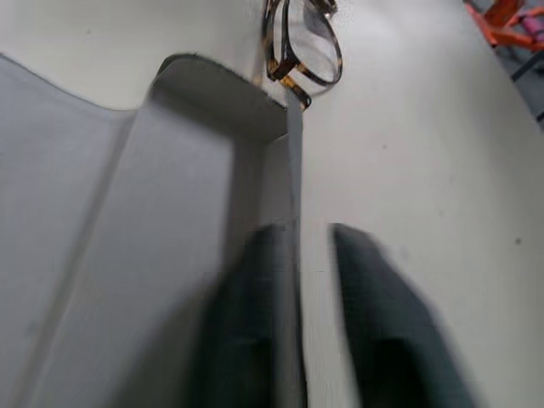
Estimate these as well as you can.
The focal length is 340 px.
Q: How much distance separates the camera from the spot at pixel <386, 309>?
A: Approximately 6.6 centimetres
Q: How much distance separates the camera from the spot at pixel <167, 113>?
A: Approximately 12.2 centimetres
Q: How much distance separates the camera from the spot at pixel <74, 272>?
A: Approximately 9.5 centimetres
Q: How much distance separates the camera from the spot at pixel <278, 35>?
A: Approximately 18.5 centimetres
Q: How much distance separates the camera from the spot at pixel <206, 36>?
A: Approximately 17.6 centimetres
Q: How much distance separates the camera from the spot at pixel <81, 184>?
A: Approximately 11.3 centimetres
